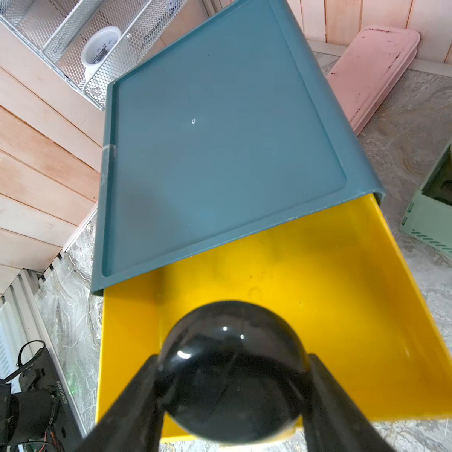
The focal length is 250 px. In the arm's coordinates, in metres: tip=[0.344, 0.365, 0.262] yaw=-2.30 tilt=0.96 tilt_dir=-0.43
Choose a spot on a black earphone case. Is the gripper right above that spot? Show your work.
Black earphone case: at (234, 371)
Spot straight below the gripper: (236, 366)
Error right in the image ≈ 0.010 m
Error up in the image ≈ 0.001 m
Image right, in the arm's axes = (cos(yaw), sin(yaw)) = (cos(-2.30), sin(-2.30)) = (-0.666, -0.746)
Image up, in the arm's axes = (-sin(yaw), cos(yaw)) = (0.746, -0.666)
Move = error right × image right + error up × image up = 0.010 × (-0.666, -0.746) + 0.001 × (0.746, -0.666) = (-0.006, -0.008) m
Goal = tip + move = (0.344, 0.365) + (-0.006, -0.008) = (0.338, 0.357) m
Distance to move = √((-0.006)² + (-0.008)²) = 0.010 m
Lined up (within 0.02 m)? 0.010 < 0.02, so yes
